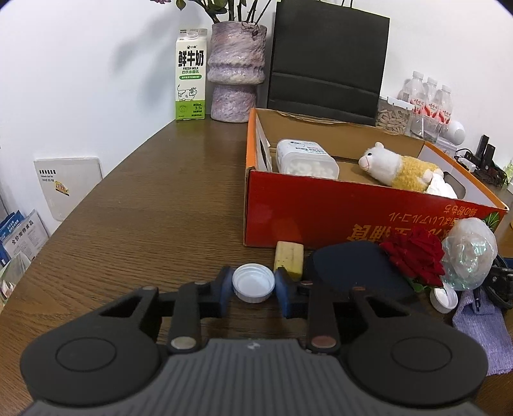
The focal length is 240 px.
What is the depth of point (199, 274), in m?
0.176
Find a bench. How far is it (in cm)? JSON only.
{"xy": [154, 218], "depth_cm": 22.5}
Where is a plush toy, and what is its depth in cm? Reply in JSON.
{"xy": [401, 170], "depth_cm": 27.6}
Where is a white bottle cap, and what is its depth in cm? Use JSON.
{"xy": [253, 282], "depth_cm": 14.0}
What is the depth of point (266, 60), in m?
0.490
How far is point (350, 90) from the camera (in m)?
0.459
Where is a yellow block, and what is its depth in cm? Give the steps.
Position in the image: (289, 258)
Endpoints: (274, 258), (303, 262)
Apparent size = sqrt((303 - 274)**2 + (262 - 258)**2) = 29 px
True size ~ 2.2 cm
Distance = focal length * true size / apparent size = 240 * 2.2 / 29 = 18.2 cm
